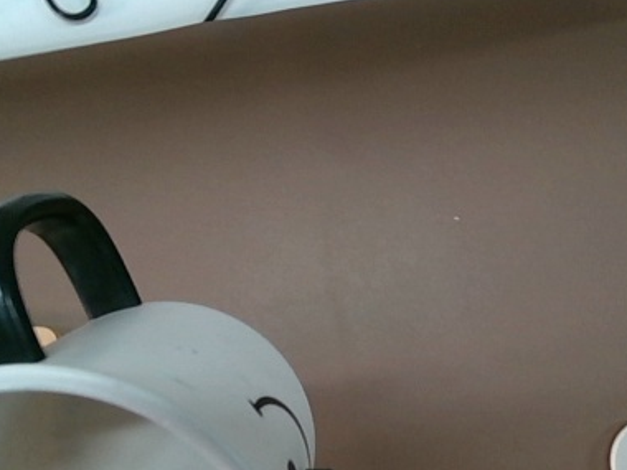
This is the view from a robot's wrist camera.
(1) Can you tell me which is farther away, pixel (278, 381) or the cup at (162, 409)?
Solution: Pixel (278, 381)
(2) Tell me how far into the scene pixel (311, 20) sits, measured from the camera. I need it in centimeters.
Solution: 53.1 centimeters
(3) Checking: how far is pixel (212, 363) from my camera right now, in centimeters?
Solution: 14.7 centimeters
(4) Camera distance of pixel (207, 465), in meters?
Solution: 0.202 meters
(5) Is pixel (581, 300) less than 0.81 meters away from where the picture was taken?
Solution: Yes
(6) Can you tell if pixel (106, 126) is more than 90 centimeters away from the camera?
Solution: No
